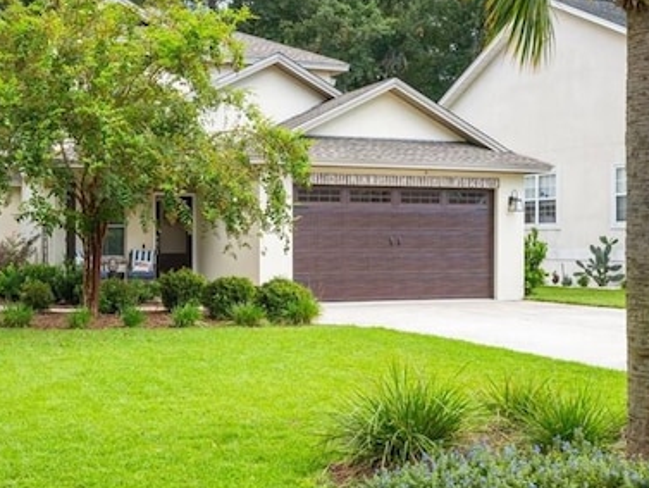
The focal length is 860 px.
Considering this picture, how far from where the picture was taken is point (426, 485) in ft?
14.7

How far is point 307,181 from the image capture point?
1327 centimetres

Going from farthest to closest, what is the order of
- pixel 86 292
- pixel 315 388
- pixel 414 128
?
1. pixel 414 128
2. pixel 86 292
3. pixel 315 388

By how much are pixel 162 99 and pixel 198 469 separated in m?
7.49

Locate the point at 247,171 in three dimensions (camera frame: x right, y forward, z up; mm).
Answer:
(-1103, 12242, 1028)

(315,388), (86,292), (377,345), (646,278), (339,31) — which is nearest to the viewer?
(646,278)

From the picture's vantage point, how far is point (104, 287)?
1342 cm

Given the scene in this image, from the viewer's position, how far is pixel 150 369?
850cm

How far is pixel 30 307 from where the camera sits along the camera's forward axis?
12640mm

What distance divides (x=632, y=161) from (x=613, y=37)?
57.8ft

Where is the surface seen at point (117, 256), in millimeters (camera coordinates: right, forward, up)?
(-4372, 18002, -256)

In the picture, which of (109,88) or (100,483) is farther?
(109,88)

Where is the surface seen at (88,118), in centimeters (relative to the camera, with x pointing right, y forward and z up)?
(-300, 1079, 160)

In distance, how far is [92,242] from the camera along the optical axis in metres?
12.6

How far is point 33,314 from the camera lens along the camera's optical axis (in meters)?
12.4

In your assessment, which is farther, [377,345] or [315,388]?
[377,345]

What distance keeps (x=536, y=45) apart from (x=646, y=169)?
151cm

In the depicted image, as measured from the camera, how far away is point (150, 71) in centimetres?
1171

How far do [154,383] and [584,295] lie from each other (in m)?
12.9

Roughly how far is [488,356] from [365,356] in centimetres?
136

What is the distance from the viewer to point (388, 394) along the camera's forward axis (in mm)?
5469

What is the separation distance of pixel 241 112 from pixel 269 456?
854 centimetres

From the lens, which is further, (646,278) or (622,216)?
(622,216)
